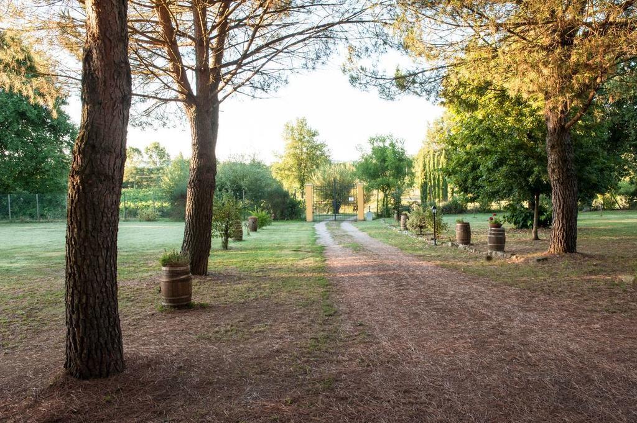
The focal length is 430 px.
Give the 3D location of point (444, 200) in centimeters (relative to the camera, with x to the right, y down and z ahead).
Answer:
(1030, -92, 3497)

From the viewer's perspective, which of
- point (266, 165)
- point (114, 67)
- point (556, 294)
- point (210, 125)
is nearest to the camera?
point (114, 67)

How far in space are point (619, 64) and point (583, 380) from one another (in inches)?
241

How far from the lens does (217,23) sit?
251 inches

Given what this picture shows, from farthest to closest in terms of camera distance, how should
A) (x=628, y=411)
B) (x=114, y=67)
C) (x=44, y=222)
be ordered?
1. (x=44, y=222)
2. (x=114, y=67)
3. (x=628, y=411)

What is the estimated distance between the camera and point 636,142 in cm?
1572

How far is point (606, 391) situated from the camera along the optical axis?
2.96m

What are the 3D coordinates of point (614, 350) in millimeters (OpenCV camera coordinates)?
(2592, 1216, 3748)

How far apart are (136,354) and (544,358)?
3502 mm

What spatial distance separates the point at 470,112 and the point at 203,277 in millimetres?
7778

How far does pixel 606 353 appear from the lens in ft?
12.1

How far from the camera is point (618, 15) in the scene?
19.9 feet

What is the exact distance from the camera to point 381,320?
4.84 m

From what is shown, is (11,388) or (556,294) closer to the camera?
(11,388)

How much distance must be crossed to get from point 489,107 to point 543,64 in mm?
4770

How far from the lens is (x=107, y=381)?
3.18m

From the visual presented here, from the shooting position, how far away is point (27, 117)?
1013 inches

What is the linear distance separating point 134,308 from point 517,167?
40.2 feet

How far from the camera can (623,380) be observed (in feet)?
10.2

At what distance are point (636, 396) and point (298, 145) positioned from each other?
142ft

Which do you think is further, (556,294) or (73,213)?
(556,294)

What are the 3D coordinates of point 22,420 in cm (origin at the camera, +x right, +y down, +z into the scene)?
(-184, 130, 266)
